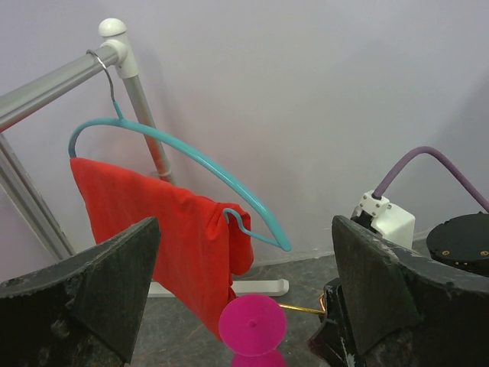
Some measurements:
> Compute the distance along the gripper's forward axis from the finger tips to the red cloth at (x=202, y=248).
About 8.1 centimetres.
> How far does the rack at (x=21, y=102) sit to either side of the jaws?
17.0 centimetres to the left.
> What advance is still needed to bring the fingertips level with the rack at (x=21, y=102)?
About 11.0 centimetres.
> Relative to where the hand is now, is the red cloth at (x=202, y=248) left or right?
Left.
